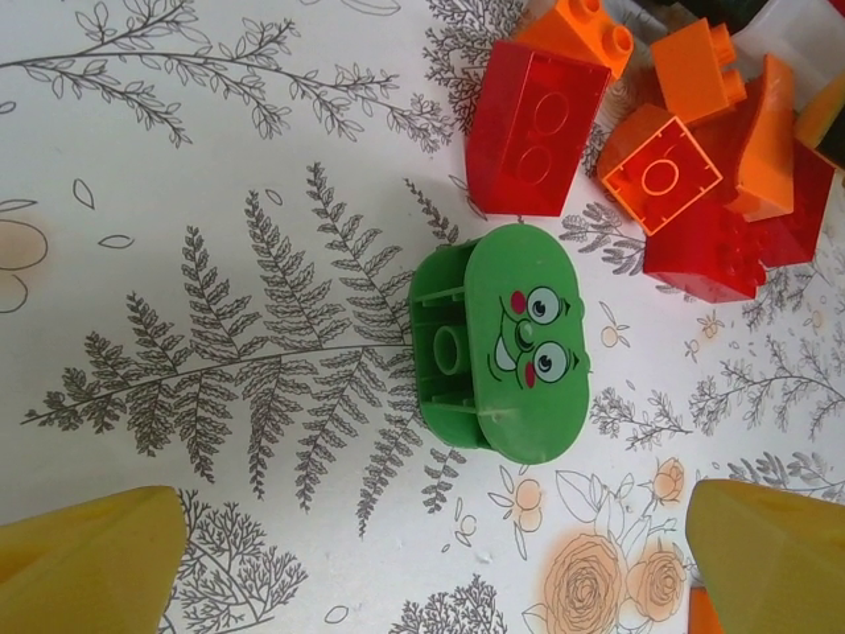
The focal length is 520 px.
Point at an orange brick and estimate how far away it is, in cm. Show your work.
Pixel: (700, 91)
Edge pixels: (685, 28), (712, 117)
Size in pixels = √((712 − 685)² + (117 − 28)²) = 93 px
Physical size ≈ 3.3 cm
Depth = focal length × physical size / size in pixels = 520 × 3.3 / 93 = 18.5 cm
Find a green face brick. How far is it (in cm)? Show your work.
Pixel: (497, 307)
Edge pixels: (489, 234), (511, 458)
Size in pixels = √((511 − 489)² + (458 − 234)²) = 225 px
Physical size ≈ 5.7 cm
Depth = focal length × physical size / size in pixels = 520 × 5.7 / 225 = 13.2 cm
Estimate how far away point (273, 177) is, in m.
0.137
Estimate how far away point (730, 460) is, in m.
0.226
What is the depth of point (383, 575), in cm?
14.3
